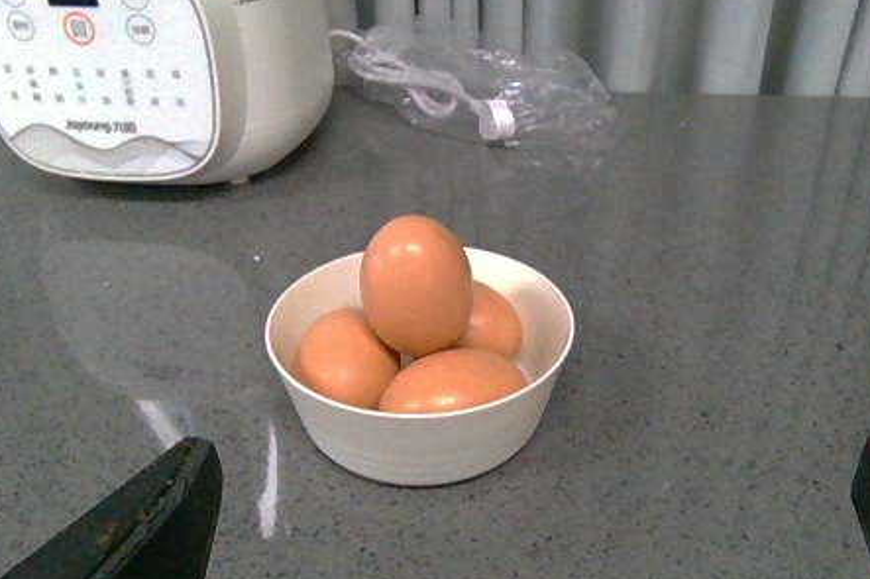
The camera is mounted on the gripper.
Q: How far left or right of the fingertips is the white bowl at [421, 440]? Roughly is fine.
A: Something like 2 centimeters to the left.
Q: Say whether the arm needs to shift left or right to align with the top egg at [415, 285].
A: Left, no doubt.
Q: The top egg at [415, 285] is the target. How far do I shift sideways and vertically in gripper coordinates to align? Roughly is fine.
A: Shift 2 centimeters to the left and 7 centimeters down.
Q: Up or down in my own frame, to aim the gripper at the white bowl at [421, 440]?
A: You'd move down.
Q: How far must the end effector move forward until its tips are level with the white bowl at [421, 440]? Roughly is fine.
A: I'd say 13 centimeters.
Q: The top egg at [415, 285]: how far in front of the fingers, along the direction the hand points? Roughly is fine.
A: Roughly 17 centimeters.
